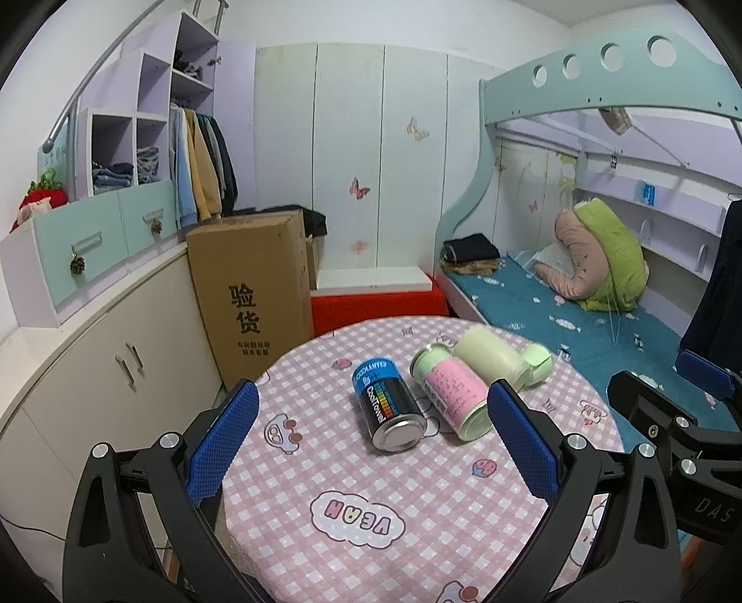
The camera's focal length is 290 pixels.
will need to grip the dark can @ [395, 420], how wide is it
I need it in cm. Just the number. 6.0
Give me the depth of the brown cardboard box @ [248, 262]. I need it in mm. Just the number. 991
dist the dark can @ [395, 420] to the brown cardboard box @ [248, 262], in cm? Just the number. 89.7
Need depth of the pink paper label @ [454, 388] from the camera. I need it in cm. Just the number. 32.2
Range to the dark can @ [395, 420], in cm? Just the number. 28.2
